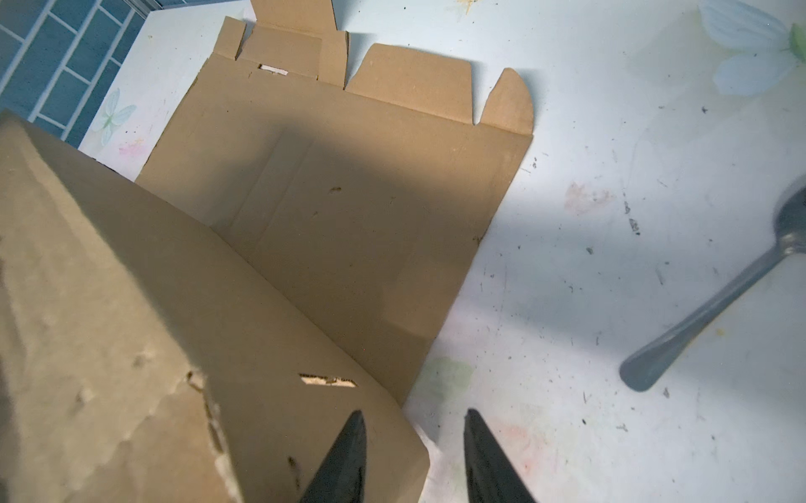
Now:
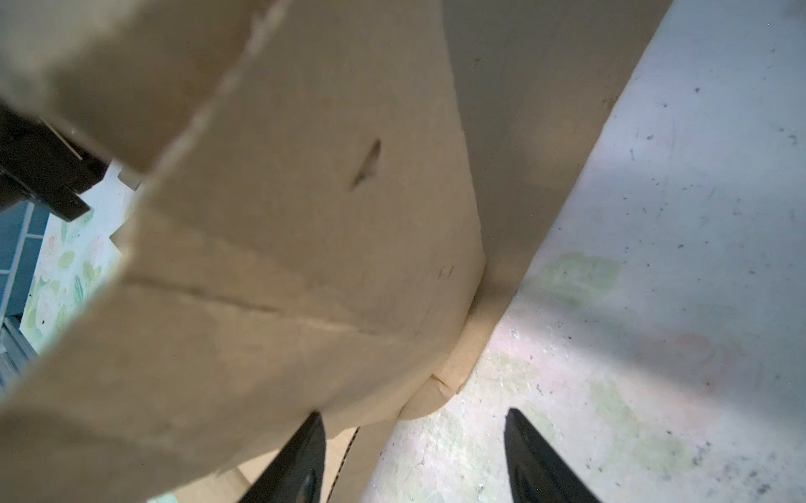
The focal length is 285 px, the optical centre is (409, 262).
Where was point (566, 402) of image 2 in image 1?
[434, 481]
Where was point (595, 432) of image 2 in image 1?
out of view
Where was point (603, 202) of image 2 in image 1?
[463, 320]
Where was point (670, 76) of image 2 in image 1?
[503, 235]
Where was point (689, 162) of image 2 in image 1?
[514, 297]
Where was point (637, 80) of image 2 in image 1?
[484, 234]
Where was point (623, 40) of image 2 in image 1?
[477, 206]
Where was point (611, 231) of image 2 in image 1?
[467, 342]
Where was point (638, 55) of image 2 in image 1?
[485, 217]
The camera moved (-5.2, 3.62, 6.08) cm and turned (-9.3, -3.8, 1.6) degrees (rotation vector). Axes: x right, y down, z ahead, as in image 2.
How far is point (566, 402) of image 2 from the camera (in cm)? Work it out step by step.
In image 1: (434, 481)
Lens distortion: small, but non-square pixels can throw off triangulation
Depth by eye ≈ 15.8 cm
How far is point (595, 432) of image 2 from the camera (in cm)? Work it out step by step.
In image 1: out of view, so can't triangulate
Depth by eye ≈ 15.2 cm
